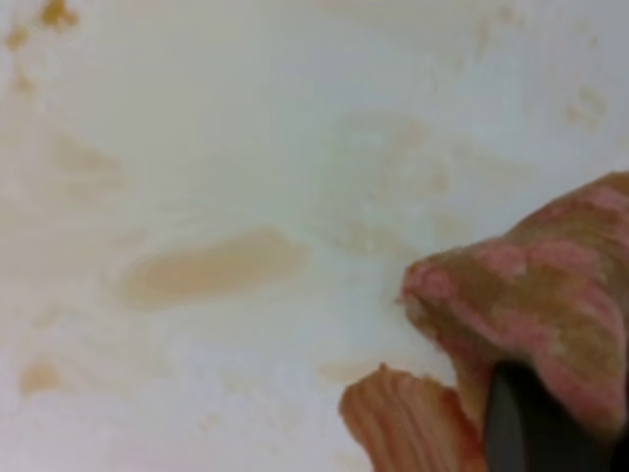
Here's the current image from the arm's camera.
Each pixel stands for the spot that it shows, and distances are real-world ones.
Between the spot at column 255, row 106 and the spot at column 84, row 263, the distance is 0.118 m.
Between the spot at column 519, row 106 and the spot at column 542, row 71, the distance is 0.022 m.
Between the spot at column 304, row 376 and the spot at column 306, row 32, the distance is 0.178 m.
